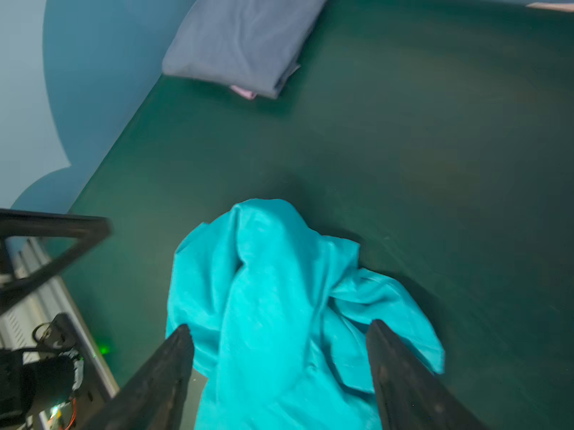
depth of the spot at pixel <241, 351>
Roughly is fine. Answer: 26 cm
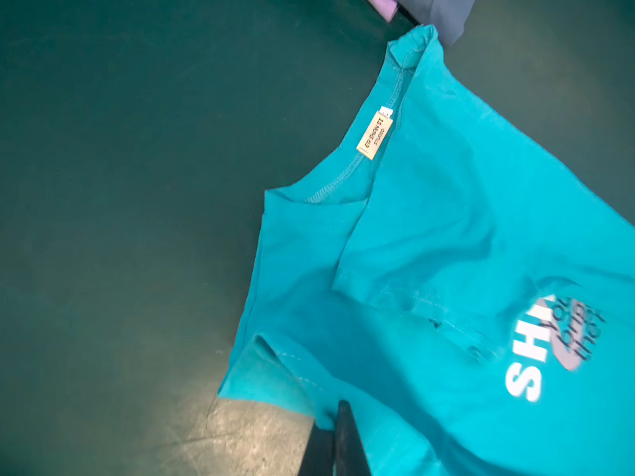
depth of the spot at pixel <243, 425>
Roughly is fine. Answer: 19 cm
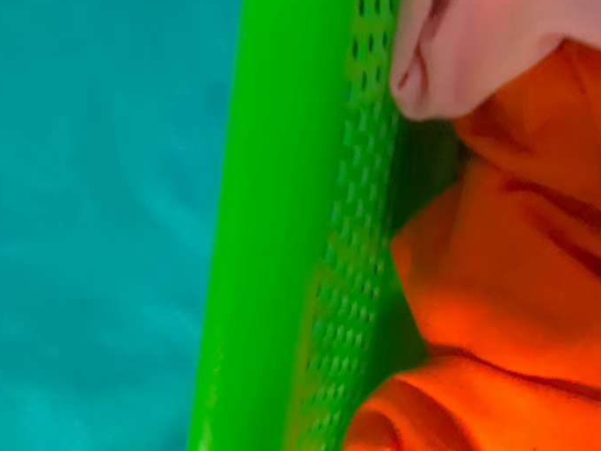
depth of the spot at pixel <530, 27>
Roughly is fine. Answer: 13 cm
